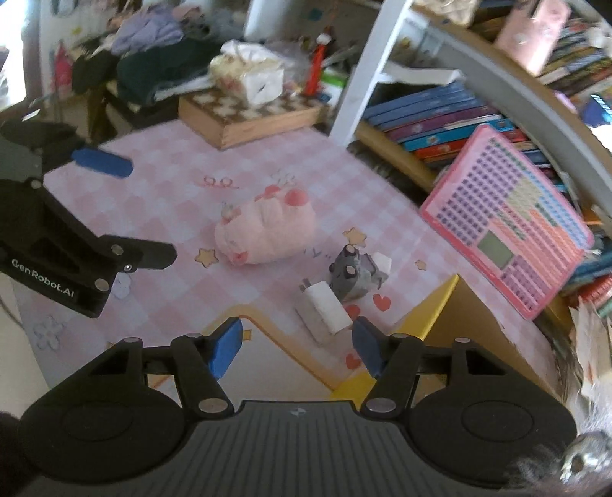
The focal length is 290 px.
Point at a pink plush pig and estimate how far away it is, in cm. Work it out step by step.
Position in the image: (272, 226)
Edge pixels: (217, 245), (312, 208)
Size in pixels = sqrt((312 - 217)**2 + (245 - 208)**2) = 102 px
Real size ~ 10.3 cm
Distance = focal length * real size / size in pixels = 290 * 10.3 / 102 = 29.3 cm
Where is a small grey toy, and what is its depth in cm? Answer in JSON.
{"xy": [355, 273], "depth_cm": 29.9}
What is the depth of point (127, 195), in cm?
32.9
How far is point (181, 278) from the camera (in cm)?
28.5
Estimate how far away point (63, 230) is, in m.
0.10
